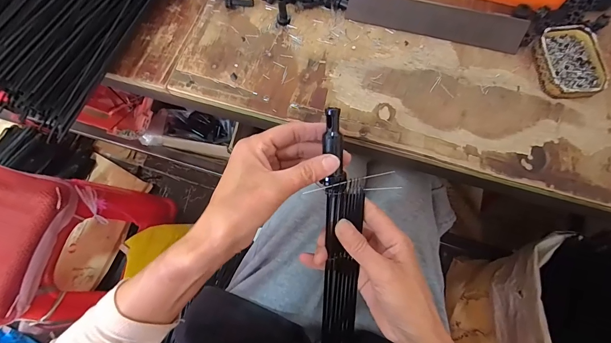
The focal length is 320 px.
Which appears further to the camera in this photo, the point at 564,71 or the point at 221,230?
the point at 564,71

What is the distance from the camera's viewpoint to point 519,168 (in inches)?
13.88

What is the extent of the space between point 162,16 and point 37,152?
0.949 metres

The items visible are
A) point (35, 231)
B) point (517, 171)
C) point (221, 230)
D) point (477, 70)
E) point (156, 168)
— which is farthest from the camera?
point (156, 168)

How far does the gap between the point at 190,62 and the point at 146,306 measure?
0.297 m

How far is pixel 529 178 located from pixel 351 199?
0.210 meters

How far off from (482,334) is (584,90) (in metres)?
0.657

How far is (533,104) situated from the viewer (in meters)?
0.372

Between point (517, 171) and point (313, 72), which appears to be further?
point (313, 72)

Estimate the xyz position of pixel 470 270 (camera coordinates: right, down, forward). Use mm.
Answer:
(451, 271, 881)

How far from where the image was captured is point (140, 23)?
433 mm

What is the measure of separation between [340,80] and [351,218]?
0.188 meters

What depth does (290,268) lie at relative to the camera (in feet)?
1.359

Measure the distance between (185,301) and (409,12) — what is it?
42.2cm

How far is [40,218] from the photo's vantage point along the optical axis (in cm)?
63.7

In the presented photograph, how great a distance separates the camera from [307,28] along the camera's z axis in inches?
16.63

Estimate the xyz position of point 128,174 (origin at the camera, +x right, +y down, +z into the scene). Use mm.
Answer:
(-619, 10, 1108)

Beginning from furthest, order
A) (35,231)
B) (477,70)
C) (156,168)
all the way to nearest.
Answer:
1. (156,168)
2. (35,231)
3. (477,70)

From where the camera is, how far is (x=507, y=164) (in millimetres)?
353

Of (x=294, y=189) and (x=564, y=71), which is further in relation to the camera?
(x=564, y=71)

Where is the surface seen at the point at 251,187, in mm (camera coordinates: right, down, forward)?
(-43, 13, 255)

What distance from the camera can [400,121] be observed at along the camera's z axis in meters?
0.380

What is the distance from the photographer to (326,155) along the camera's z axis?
0.887ft
